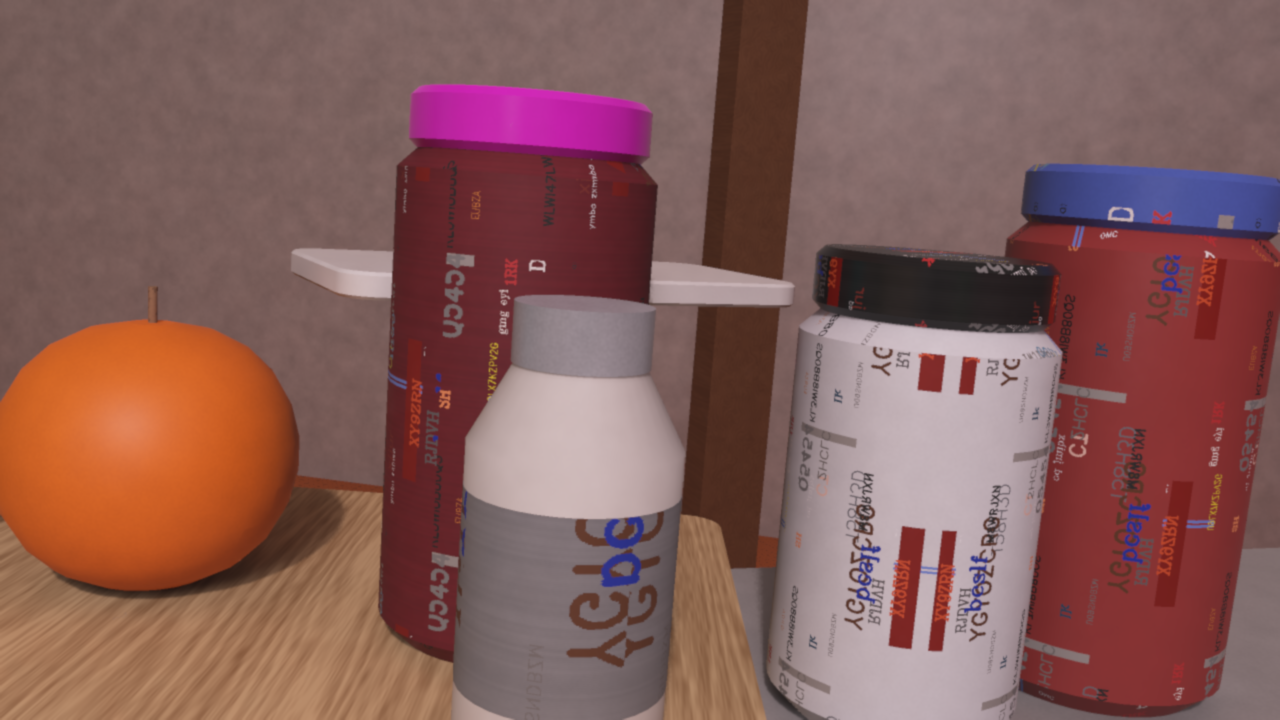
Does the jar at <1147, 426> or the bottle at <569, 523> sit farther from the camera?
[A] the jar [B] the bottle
A
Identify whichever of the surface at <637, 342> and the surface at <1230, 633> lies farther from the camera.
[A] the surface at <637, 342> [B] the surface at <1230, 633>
B
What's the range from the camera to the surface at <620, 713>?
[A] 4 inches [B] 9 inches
B
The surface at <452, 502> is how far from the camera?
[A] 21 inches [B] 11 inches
B
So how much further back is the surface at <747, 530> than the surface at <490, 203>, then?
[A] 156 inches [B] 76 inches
B
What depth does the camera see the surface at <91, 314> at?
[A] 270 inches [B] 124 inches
B
